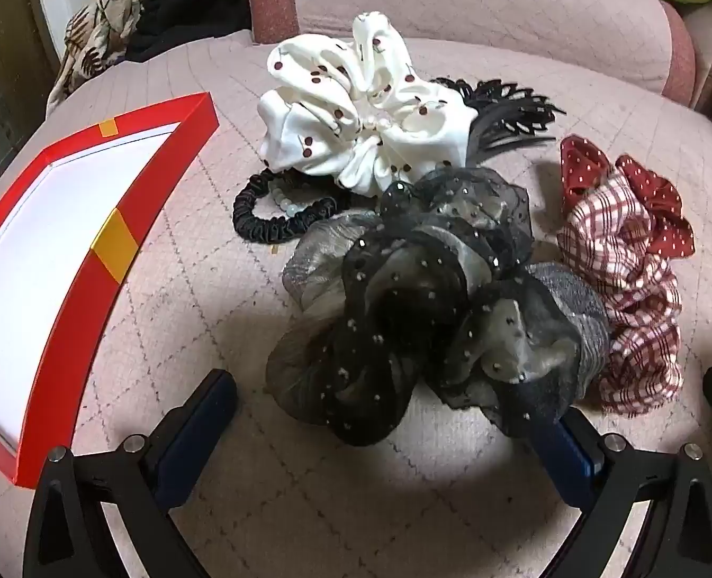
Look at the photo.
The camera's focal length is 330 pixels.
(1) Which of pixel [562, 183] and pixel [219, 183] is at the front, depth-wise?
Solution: pixel [562, 183]
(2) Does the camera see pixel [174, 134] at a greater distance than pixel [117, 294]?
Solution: yes
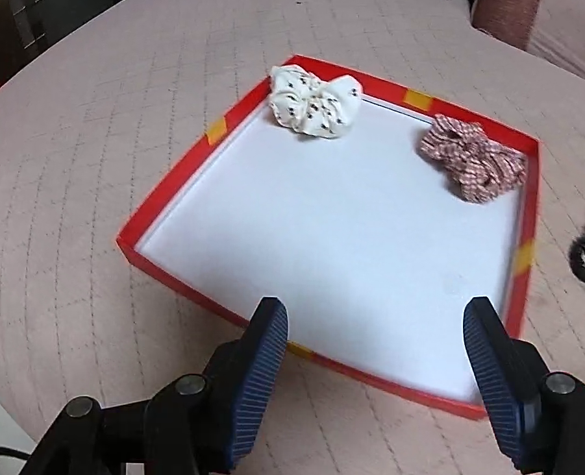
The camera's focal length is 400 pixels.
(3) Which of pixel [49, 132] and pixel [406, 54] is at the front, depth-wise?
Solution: pixel [49, 132]
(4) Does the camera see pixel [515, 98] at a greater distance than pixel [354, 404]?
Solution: yes
